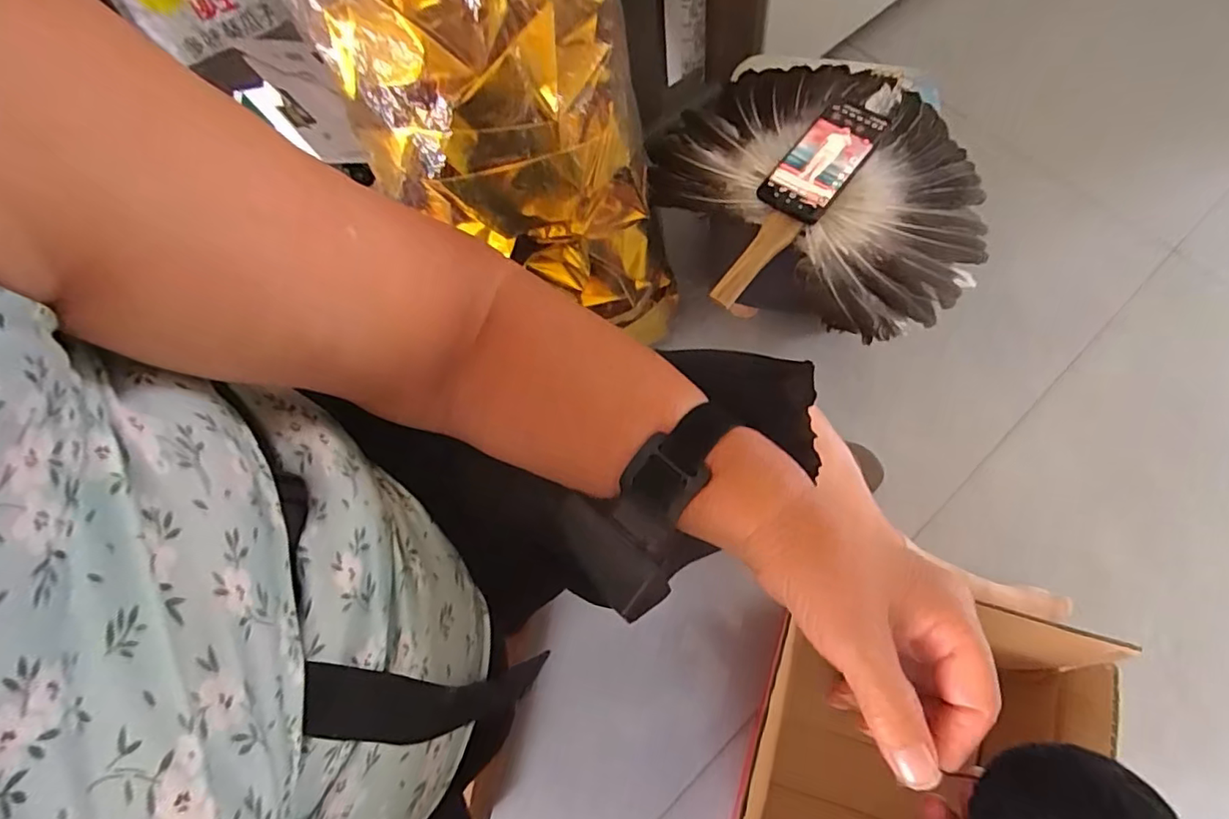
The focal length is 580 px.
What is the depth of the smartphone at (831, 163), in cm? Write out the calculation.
Edge pixels: (865, 108), (779, 213)
Actual size parallel to the image plane ≈ 14.5 cm
Size in the image = √((865 − 779)² + (213 − 108)²) = 136 px
Distance = focal length × actual size / size in the image = 580 × 14.5 / 136 = 61.8 cm
